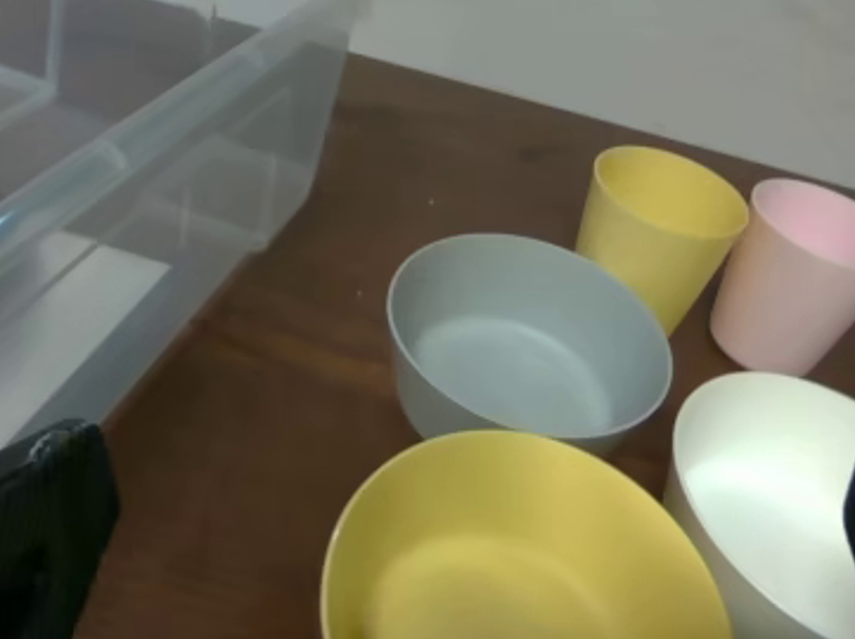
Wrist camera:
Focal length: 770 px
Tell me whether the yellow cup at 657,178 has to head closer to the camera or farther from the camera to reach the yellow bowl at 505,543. Closer.
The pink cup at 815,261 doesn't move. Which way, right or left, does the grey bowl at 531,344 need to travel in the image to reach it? Right.
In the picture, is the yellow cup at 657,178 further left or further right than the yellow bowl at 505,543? Right.
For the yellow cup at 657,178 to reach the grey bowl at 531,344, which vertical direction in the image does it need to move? Down.
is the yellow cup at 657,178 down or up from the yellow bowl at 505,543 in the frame Up.
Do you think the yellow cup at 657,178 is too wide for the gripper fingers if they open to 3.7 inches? No.
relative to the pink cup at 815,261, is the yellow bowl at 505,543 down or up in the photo Down.
